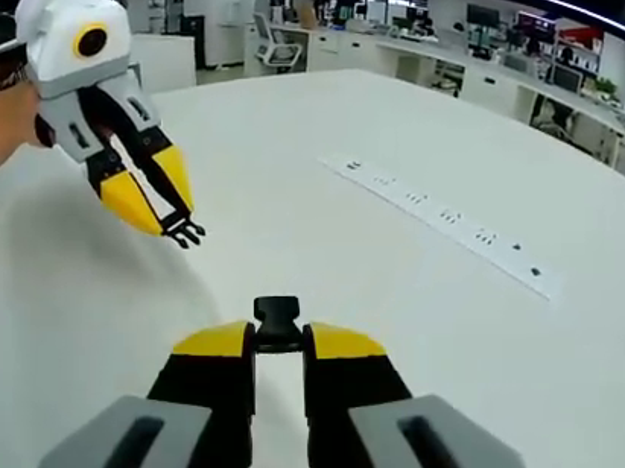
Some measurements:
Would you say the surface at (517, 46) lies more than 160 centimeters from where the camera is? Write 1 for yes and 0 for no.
1
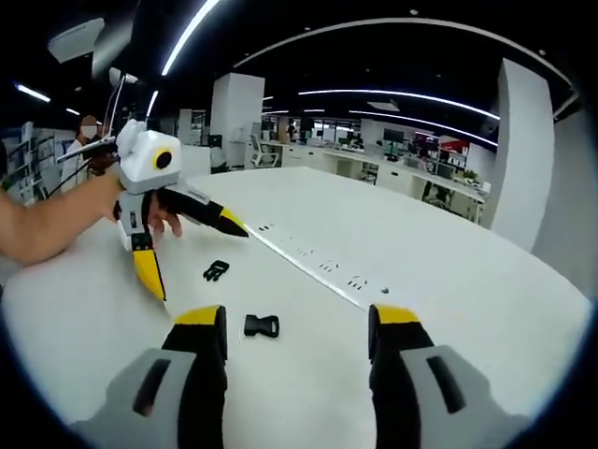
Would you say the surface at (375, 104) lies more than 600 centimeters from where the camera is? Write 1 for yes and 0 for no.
0
